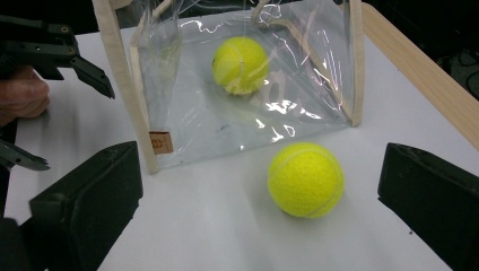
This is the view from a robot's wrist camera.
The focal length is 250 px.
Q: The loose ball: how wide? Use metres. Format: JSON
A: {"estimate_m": 0.064}
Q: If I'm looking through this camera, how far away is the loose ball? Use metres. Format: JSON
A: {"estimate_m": 0.193}
